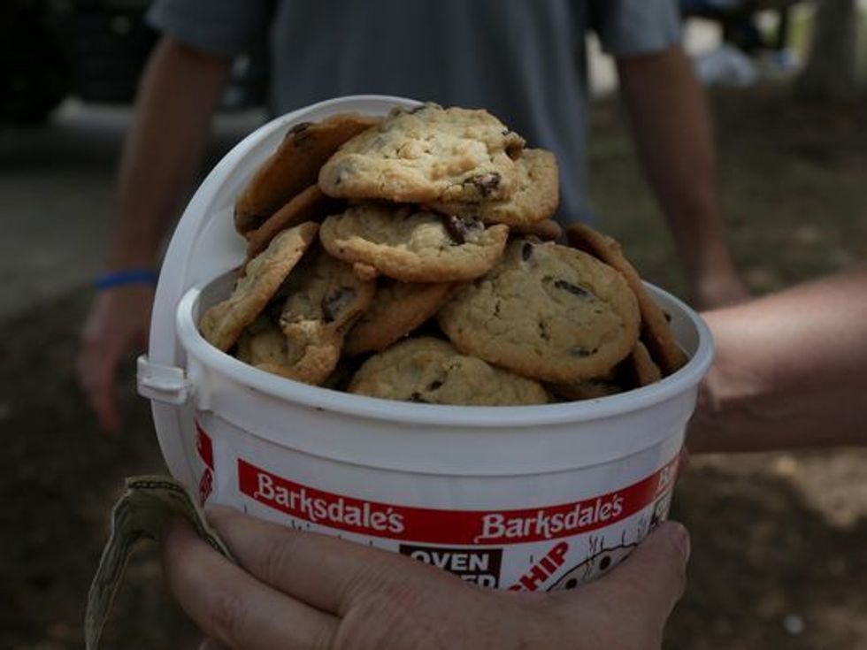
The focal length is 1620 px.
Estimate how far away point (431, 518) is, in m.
0.573
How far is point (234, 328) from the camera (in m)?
0.598
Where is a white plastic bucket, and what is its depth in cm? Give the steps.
Position in the image: (404, 450)
Edge pixels: (152, 340), (656, 521)
Size in the image = sqrt((656 - 152)^2 + (521 - 340)^2) = 536 px
Physical size: about 19.2 cm
Depth = focal length * physical size / size in the image = 1620 * 19.2 / 536 = 58.0 cm
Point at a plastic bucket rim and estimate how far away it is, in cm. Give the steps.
Position in the image: (446, 411)
Edge pixels: (185, 349), (689, 389)
Size in the image = sqrt((689 - 185)^2 + (389 - 349)^2) = 506 px
Physical size: about 17.6 cm
Depth = focal length * physical size / size in the image = 1620 * 17.6 / 506 = 56.3 cm
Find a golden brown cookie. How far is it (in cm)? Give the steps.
Position in the image: (427, 158)
Edge pixels: (319, 172), (523, 146)
Size in the image = sqrt((523 - 319)^2 + (172 - 146)^2) = 206 px
Physical size: about 7.7 cm
Depth = focal length * physical size / size in the image = 1620 * 7.7 / 206 = 60.6 cm
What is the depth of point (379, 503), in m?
0.575
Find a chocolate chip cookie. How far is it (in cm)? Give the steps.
Position in the image: (545, 314)
Edge pixels: (441, 310), (637, 317)
Size in the image = sqrt((637 - 441)^2 + (317 - 310)^2) = 196 px
Physical size: about 7.3 cm
Depth = focal length * physical size / size in the image = 1620 * 7.3 / 196 = 60.3 cm
